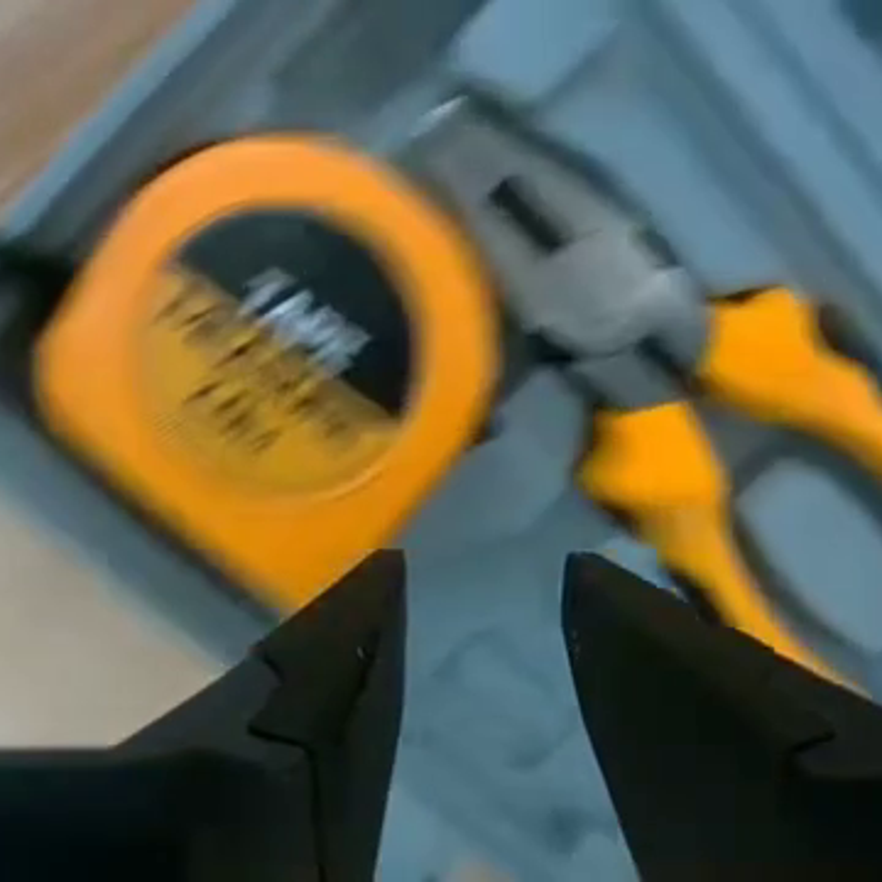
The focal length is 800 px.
width of the tape measure at (265, 354)? -> Roughly 5.7 cm.
depth from camera for the tape measure at (265, 354) -> Roughly 11.0 cm.
